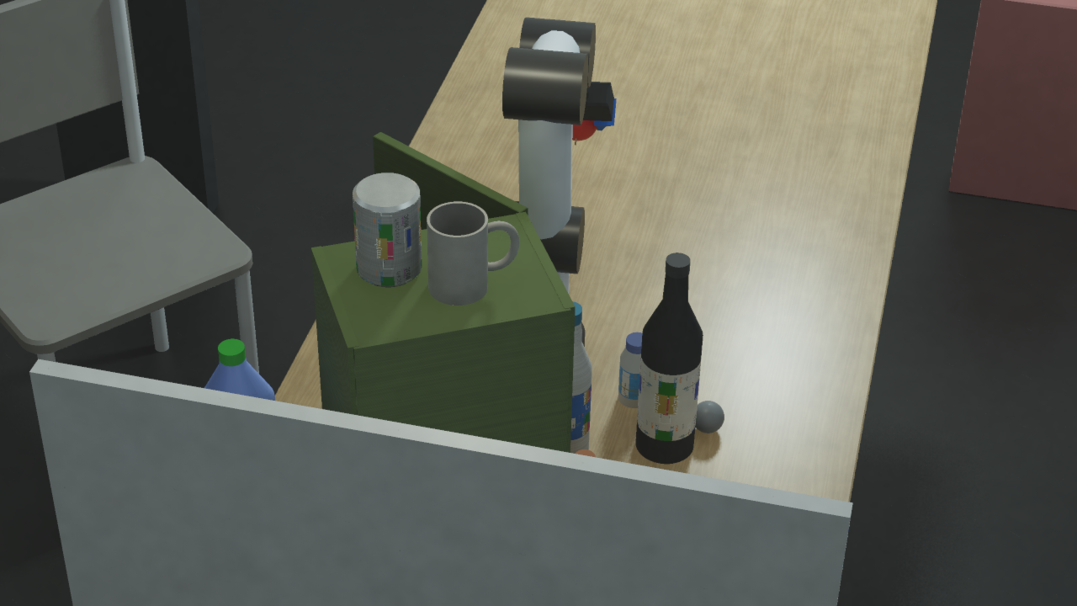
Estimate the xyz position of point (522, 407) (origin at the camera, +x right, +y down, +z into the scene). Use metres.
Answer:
(-0.018, 0.119, 2.268)

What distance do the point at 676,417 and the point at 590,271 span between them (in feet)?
1.40

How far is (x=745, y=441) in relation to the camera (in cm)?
260.7

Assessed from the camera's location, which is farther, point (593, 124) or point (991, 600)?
point (991, 600)

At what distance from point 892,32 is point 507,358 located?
4.873ft

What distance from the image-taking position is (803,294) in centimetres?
285.7

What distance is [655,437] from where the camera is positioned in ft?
8.35

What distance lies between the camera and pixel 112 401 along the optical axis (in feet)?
6.29

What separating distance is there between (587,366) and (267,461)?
664mm

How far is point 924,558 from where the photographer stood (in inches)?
141.42

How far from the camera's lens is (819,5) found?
3513mm

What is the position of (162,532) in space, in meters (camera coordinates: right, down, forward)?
(-0.380, 0.232, 2.014)

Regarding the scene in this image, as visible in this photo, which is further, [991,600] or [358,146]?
[358,146]

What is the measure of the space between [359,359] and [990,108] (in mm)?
2542

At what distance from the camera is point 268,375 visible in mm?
3965

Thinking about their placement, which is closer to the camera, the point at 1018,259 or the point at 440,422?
the point at 440,422

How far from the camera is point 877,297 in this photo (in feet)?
9.36
